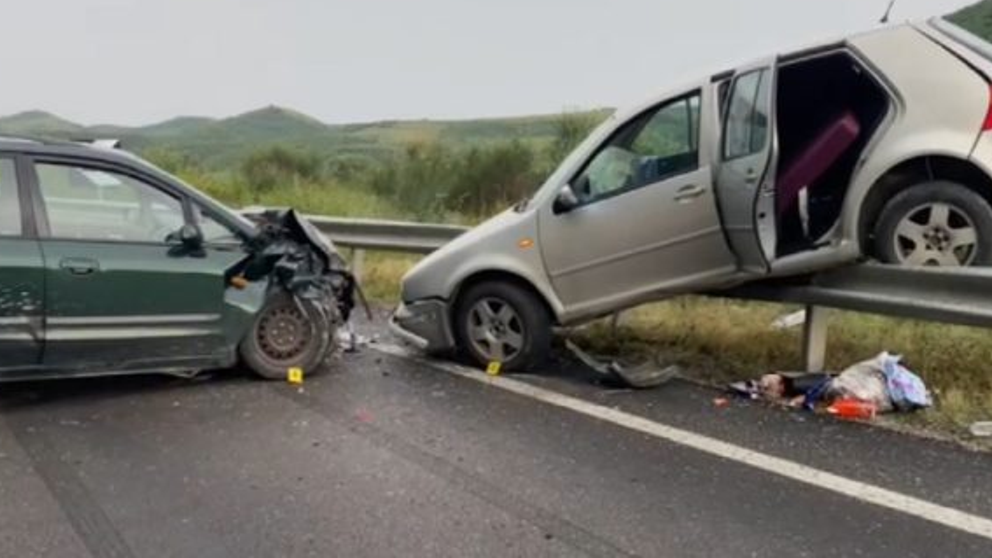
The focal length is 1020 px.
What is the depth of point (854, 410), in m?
5.566
